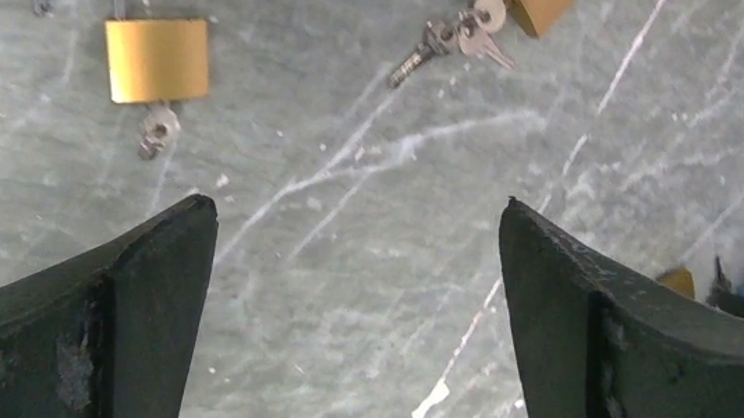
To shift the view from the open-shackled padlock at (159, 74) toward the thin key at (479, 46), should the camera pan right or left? right
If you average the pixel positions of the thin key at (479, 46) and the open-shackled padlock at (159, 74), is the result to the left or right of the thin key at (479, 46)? left
